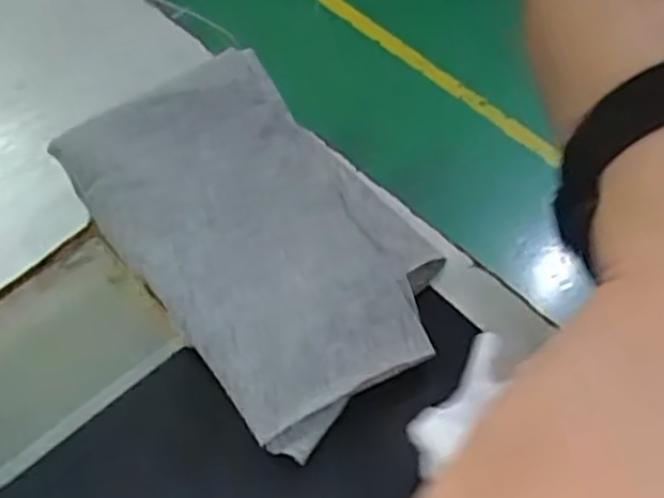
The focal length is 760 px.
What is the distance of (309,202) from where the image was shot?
256mm

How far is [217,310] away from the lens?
229 millimetres

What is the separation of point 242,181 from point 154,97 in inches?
1.85

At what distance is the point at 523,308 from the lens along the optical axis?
24.4cm

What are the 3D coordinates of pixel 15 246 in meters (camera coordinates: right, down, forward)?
(-0.112, -0.001, 0.268)

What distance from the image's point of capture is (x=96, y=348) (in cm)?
24.2

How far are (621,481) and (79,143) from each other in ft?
0.661

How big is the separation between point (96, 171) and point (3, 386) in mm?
76

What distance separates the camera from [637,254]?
0.576ft

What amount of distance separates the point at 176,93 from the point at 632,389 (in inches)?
7.29

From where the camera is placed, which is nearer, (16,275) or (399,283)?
(399,283)

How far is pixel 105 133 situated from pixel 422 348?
0.132m

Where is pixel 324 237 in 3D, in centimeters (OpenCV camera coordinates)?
(-0.2, -0.4, 24.8)

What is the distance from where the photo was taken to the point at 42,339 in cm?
24.6

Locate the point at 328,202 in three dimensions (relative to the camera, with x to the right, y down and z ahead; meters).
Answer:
(-0.001, -0.016, 0.256)

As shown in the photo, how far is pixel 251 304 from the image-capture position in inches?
9.08

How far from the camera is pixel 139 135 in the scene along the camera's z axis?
264 millimetres

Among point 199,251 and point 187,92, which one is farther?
point 187,92

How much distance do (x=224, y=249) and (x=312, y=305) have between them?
3.5 centimetres

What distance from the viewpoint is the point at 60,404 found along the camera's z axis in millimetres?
231

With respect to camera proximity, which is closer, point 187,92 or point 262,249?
point 262,249
